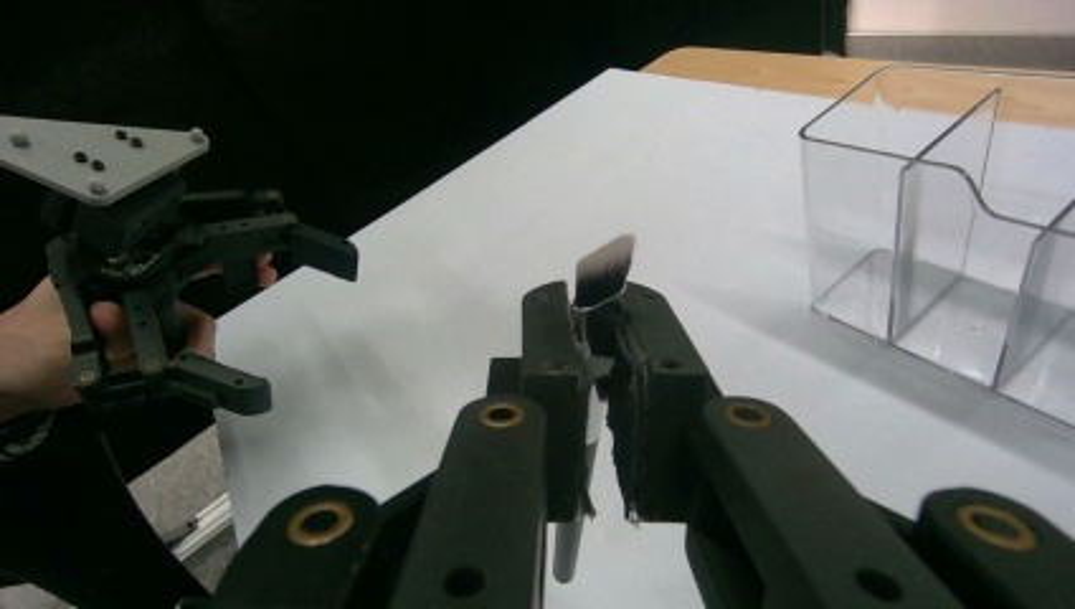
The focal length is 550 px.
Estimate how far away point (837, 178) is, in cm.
21.5
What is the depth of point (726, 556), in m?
0.066
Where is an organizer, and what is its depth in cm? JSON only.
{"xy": [990, 222], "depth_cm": 17.7}
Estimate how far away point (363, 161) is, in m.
1.209
